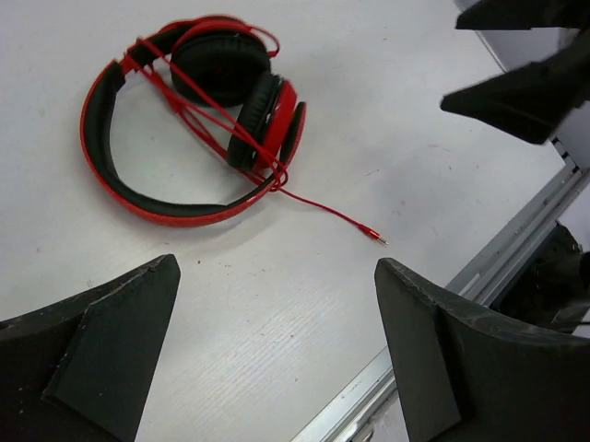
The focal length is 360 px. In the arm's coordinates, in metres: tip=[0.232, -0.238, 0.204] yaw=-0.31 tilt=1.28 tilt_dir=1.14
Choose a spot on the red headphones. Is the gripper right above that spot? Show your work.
Red headphones: pixel (219, 55)
Where the gripper would land: (202, 315)
Offset right in the picture ≈ -0.018 m (measured parallel to the ground, though from here the point appears right of the landing spot)
Offset up in the picture ≈ 0.205 m
Picture right, in the arm's axes = (cos(yaw), sin(yaw)) = (cos(-0.31), sin(-0.31)) = (0.952, -0.305)
Picture up, in the arm's axes = (-sin(yaw), cos(yaw)) = (0.305, 0.952)
Move = offset right × picture right + offset up × picture up = -0.018 × (0.952, -0.305) + 0.205 × (0.305, 0.952) = (0.045, 0.201) m
Goal = tip + move = (0.232, -0.238) + (0.045, 0.201) = (0.277, -0.037) m
Length of the move = √(0.045² + 0.201²) = 0.206 m
Lined up (within 0.02 m)? 0.206 ≥ 0.02, so no
